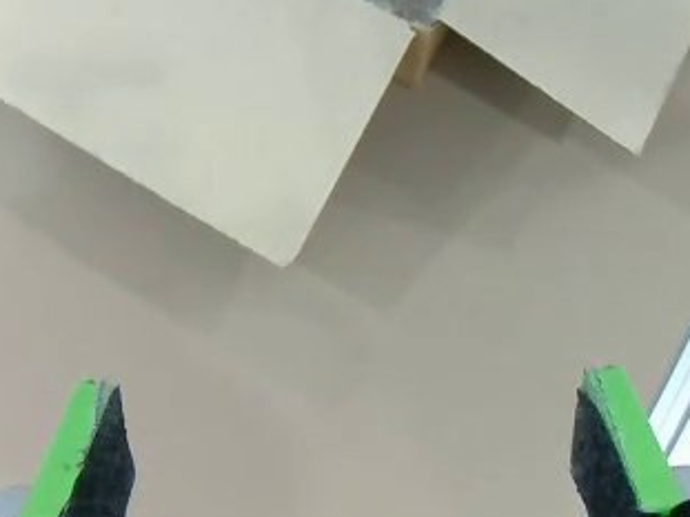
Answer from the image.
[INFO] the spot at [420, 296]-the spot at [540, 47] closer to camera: The spot at [540, 47].
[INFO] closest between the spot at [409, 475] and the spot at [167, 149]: The spot at [167, 149].
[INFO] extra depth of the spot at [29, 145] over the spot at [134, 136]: 8 cm.
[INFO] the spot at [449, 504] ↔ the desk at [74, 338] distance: 23 cm.
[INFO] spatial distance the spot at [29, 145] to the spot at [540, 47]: 30 cm.
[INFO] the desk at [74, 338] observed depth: 45 cm.
